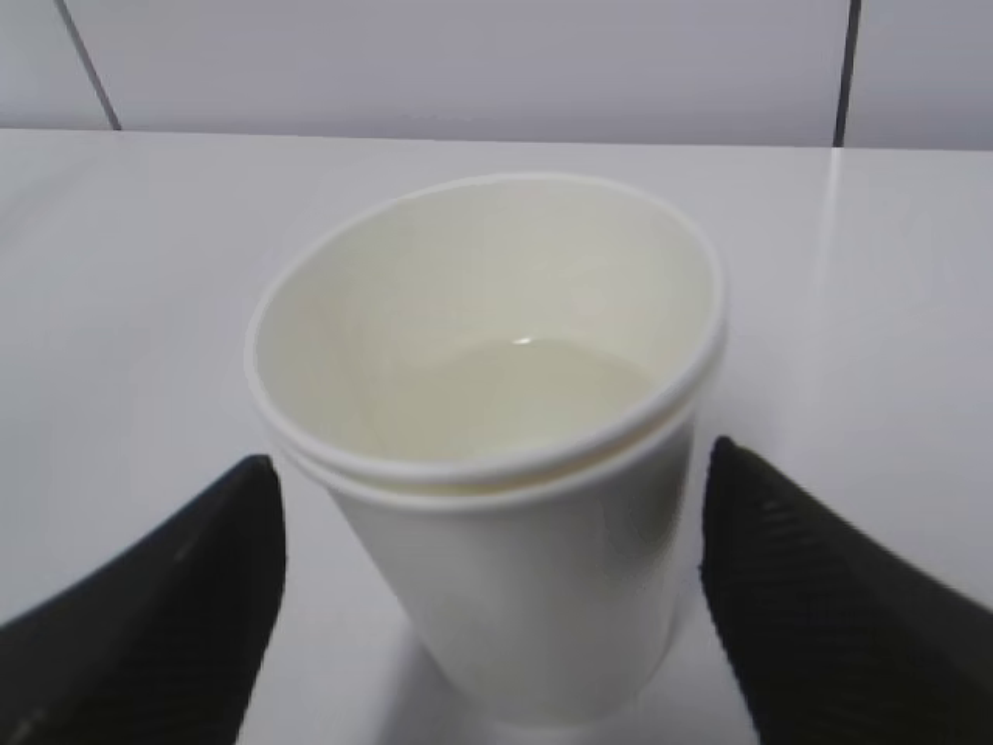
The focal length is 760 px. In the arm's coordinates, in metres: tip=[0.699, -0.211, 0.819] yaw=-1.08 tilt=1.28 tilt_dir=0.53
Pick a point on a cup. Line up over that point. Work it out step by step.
Cup: pixel (487, 360)
Going straight down, the gripper lands at: (526, 676)
Error right in the picture ≈ -0.001 m
Error up in the picture ≈ 0.044 m
Picture right, in the arm's axes = (cos(yaw), sin(yaw)) = (cos(-1.08), sin(-1.08)) = (0.471, -0.882)
Picture up, in the arm's axes = (-sin(yaw), cos(yaw)) = (0.882, 0.471)
Move = error right × picture right + error up × picture up = -0.001 × (0.471, -0.882) + 0.044 × (0.882, 0.471) = (0.038, 0.022) m
Target = tip + move = (0.699, -0.211) + (0.038, 0.022) = (0.737, -0.189) m
Distance to move = √(0.038² + 0.022²) = 0.044 m
Lined up before moving (within 0.02 m)? 0.044 ≥ 0.02, so no
